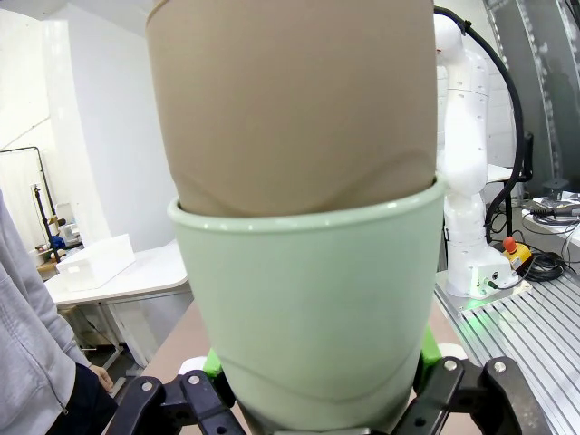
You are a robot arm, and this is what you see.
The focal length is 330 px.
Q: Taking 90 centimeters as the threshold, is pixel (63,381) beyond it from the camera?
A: Nope.
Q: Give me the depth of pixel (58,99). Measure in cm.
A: 163.2 centimeters.
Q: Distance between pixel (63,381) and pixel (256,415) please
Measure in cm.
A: 60.5 centimeters.
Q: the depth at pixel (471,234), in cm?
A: 75.8 centimeters.
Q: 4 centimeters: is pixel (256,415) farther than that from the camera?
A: Yep.
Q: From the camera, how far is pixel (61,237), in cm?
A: 233.2 centimeters.
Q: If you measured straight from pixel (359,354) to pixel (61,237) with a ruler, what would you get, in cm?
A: 301.1 centimeters.
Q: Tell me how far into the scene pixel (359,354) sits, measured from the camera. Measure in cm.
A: 7.6 centimeters.
